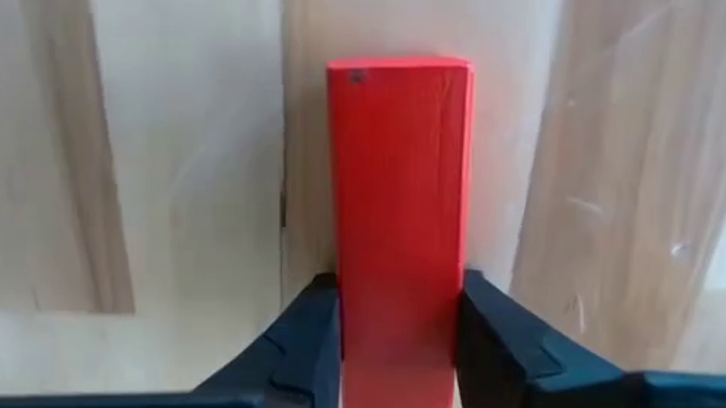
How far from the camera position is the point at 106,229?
0.340 ft

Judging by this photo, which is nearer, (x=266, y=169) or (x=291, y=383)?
(x=291, y=383)

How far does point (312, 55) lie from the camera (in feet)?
0.297

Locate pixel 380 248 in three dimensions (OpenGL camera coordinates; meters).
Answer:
(0.003, -0.008, -0.085)

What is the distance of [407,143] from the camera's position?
8.0 centimetres

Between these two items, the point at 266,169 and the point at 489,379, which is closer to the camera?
the point at 489,379

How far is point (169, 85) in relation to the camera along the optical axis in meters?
0.092

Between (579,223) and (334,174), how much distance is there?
0.057 meters

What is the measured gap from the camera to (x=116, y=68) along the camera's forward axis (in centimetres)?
9.1

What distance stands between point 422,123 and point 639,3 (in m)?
0.047

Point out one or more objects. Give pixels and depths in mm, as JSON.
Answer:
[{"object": "red block", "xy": [400, 224], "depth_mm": 84}]

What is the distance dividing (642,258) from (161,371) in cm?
11.8

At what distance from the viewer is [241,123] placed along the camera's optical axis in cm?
9.5

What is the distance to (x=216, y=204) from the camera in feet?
0.334

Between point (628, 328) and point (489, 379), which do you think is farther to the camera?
point (628, 328)

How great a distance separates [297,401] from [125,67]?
7.1 centimetres

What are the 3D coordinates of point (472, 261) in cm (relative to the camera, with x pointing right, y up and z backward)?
(2.4, -1.3, -10.8)

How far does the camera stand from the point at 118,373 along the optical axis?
119 millimetres
